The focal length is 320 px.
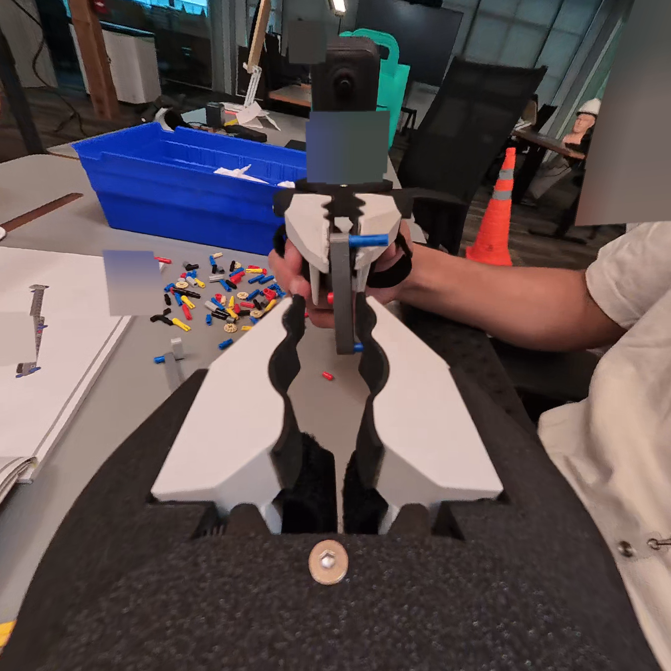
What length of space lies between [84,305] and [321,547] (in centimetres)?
37.0

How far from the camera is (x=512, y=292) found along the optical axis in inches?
14.45

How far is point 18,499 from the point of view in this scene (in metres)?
0.19

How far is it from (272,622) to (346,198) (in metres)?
0.23

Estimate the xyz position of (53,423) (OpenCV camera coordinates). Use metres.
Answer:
(-0.197, 0.062, 0.224)

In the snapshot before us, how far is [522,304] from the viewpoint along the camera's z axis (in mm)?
368

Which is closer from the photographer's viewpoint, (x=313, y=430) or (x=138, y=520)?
(x=138, y=520)

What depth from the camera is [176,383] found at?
0.867 feet

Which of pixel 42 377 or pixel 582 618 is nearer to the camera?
pixel 582 618

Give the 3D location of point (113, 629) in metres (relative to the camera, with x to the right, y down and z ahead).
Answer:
(-0.029, 0.039, 0.043)

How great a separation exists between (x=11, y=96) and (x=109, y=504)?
0.84 meters

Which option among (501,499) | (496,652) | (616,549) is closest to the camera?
(496,652)

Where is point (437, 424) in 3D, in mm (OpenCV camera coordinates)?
(25, 21, 78)

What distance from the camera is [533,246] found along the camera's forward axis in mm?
2874

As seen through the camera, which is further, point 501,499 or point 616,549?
point 616,549

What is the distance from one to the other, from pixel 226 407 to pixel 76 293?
0.35 metres

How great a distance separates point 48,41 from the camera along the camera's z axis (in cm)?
403.2

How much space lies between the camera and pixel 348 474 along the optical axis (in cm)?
23.6

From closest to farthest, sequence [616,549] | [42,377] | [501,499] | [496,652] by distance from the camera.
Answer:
[496,652] < [501,499] < [616,549] < [42,377]

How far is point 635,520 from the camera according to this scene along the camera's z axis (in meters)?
0.23

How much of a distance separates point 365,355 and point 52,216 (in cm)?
55.7

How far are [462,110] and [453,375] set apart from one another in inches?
54.40

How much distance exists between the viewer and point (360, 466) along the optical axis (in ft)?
0.28
